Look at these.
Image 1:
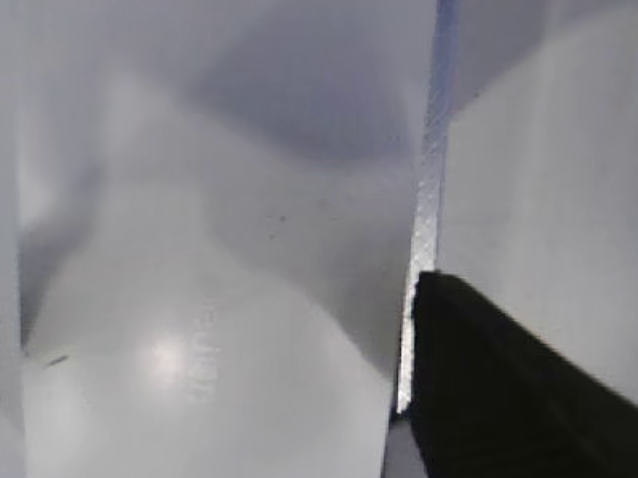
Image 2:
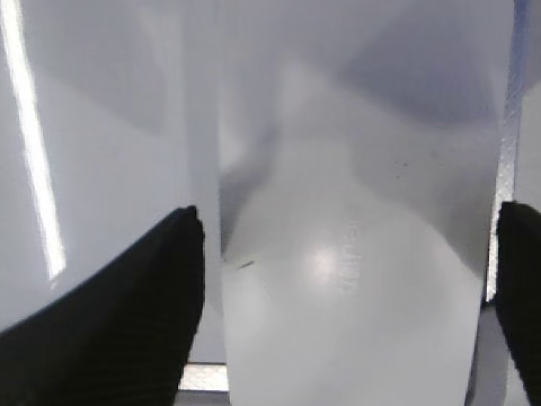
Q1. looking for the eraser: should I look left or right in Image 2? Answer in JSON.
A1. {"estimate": "right"}

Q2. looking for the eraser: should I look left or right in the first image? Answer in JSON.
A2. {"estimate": "left"}

